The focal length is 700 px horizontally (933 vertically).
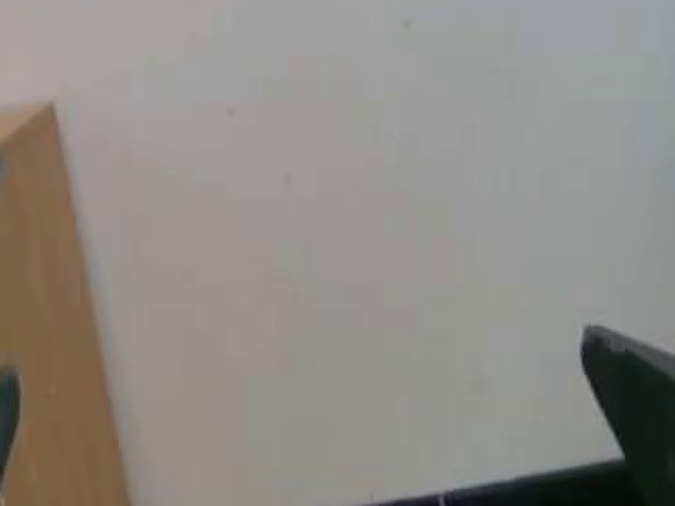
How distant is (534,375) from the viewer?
0.807 m

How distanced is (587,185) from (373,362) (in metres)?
0.262

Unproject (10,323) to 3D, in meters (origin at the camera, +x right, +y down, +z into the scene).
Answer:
(-0.244, 0.039, 0.489)

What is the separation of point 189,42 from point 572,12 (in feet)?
1.239

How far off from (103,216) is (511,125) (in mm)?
424

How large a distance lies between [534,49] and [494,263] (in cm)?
16.9

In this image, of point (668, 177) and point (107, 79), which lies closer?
point (107, 79)

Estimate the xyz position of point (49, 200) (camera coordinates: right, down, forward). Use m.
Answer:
(-0.265, -0.036, 0.610)

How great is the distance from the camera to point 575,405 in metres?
0.824

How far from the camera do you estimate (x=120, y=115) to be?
2.218 ft

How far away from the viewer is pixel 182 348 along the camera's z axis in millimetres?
739

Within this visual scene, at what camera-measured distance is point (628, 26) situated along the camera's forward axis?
0.736 meters

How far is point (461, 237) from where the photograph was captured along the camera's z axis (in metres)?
0.758

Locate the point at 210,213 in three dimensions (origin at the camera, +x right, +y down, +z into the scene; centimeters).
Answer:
(-13.3, -3.0, 71.1)

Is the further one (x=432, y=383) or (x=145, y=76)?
(x=432, y=383)

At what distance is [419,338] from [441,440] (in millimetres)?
102

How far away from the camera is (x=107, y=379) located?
72.9cm

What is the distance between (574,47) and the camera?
73.2 centimetres

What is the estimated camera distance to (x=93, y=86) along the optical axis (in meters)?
0.666

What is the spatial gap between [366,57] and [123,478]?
426mm
